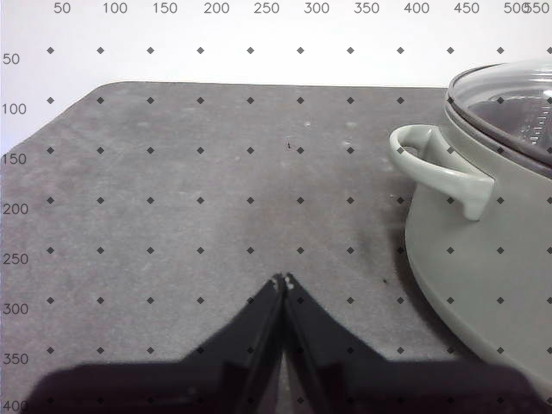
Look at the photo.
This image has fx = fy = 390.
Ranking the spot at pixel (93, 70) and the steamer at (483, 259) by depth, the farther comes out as the spot at pixel (93, 70).
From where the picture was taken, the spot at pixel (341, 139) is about 0.534 meters away.
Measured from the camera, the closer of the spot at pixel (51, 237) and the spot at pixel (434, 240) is the spot at pixel (434, 240).
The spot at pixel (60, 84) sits 0.750 meters from the camera.
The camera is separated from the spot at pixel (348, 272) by 0.309 meters.
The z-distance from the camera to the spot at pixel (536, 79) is 0.304 meters.
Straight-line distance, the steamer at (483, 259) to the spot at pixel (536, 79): 0.187 meters.
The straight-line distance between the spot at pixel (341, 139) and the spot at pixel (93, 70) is 0.506 meters.
